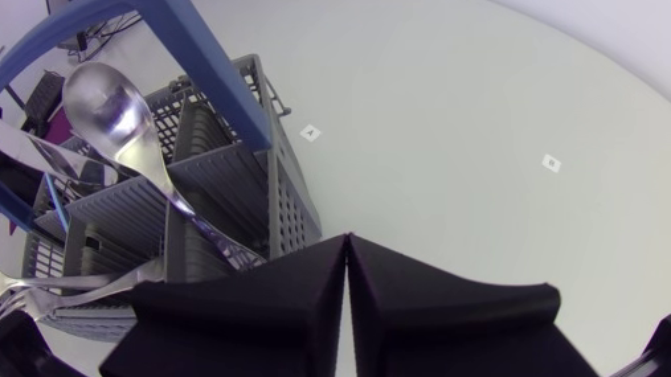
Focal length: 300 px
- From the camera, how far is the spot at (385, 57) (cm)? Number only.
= 32.8
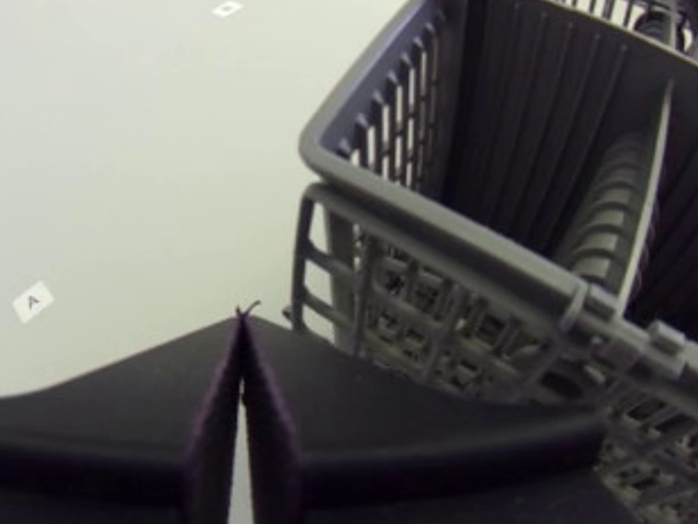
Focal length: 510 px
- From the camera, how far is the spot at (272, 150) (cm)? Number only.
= 24.1
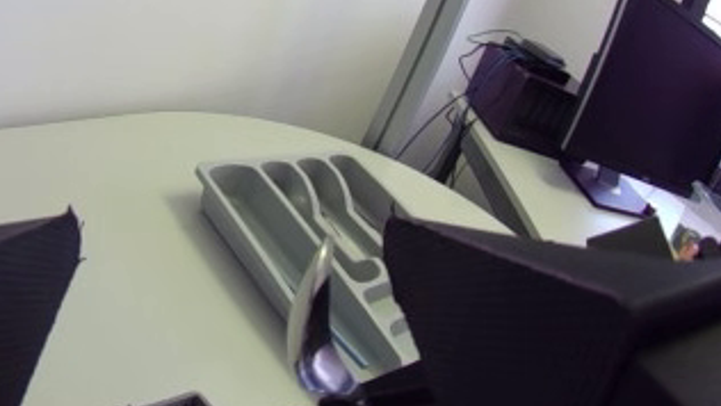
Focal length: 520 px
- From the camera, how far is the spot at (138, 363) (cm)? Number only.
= 43.4
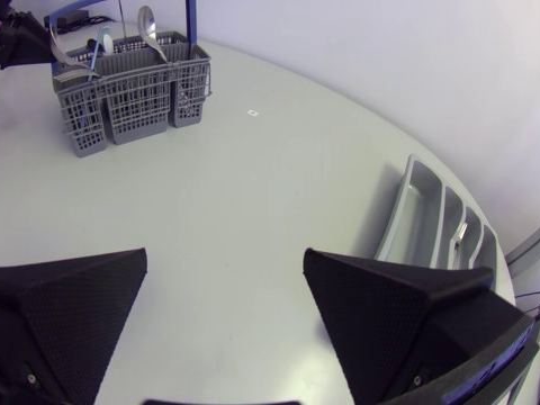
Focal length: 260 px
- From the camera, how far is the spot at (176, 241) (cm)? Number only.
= 27.2
